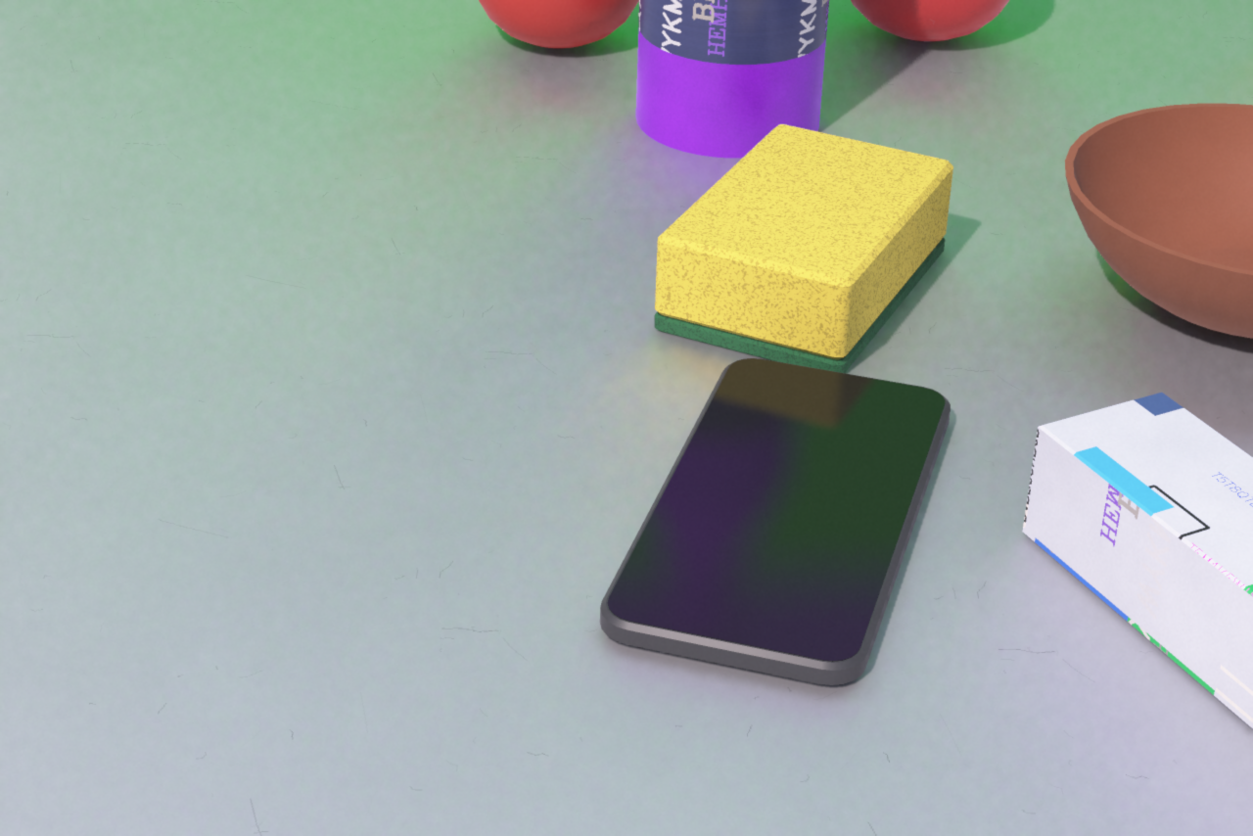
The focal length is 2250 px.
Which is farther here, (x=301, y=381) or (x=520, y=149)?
(x=520, y=149)

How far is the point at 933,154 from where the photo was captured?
90.6cm

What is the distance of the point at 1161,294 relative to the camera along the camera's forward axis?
763mm

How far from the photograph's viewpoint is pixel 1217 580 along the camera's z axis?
598mm

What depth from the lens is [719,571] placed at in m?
0.641

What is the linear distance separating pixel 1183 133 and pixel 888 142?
124 millimetres

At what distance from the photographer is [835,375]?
73.7 cm

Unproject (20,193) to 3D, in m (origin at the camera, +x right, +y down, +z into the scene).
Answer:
(-0.230, -0.085, 0.853)

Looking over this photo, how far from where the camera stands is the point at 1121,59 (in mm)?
998

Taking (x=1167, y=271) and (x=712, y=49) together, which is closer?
(x=1167, y=271)

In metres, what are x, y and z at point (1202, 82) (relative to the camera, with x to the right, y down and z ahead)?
(0.251, -0.146, 0.977)

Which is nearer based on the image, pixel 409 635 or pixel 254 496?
pixel 409 635

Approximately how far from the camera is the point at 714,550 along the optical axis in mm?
649

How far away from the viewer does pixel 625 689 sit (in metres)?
0.607

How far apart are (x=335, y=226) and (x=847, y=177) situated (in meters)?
0.191

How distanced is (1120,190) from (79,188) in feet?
1.287

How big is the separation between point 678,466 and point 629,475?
0.018 m
